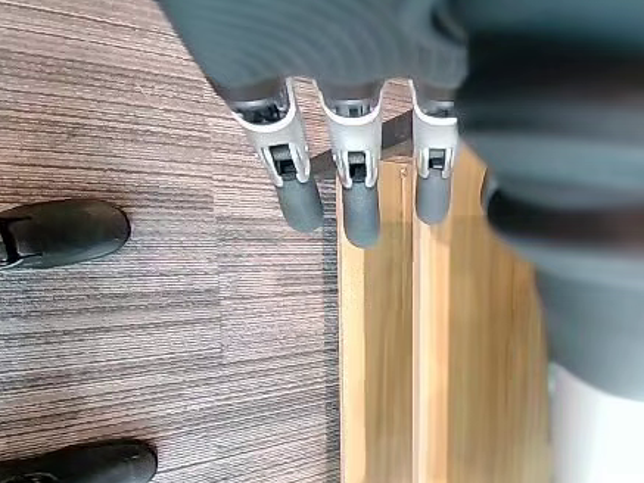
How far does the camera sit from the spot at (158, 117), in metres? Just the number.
0.560
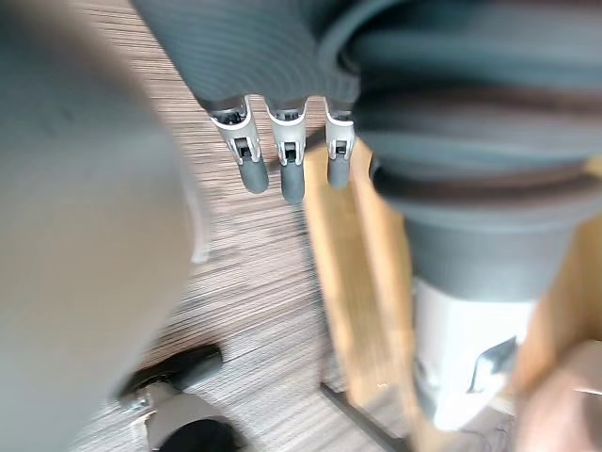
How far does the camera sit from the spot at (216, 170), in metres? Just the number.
0.563
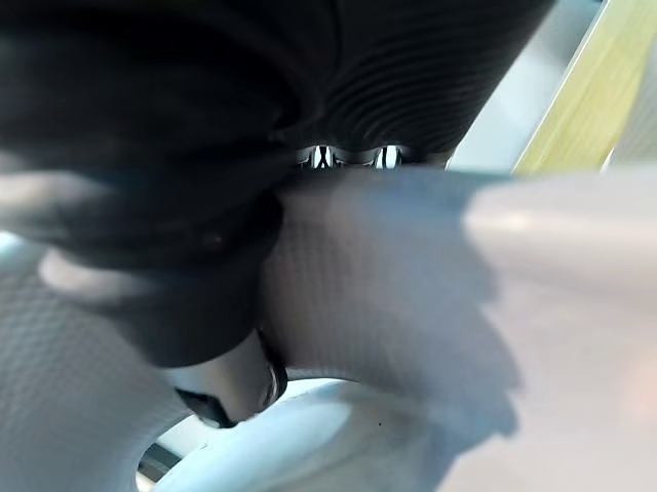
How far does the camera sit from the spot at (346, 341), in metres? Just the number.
0.084
